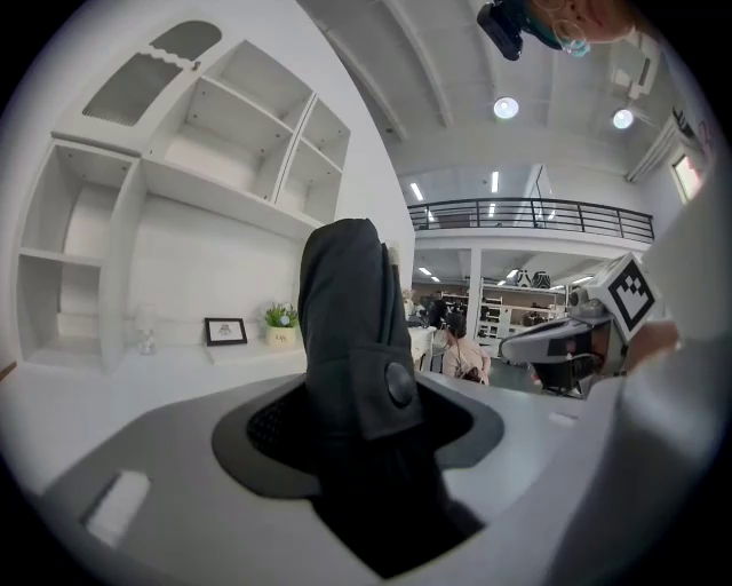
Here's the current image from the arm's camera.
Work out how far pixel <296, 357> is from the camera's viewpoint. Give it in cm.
I'd estimate 59.6 cm.
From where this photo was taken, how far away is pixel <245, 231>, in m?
Depth: 0.618 m.
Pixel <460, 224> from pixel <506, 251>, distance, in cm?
Just about 131.7 cm.
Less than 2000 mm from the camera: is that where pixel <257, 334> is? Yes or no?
yes
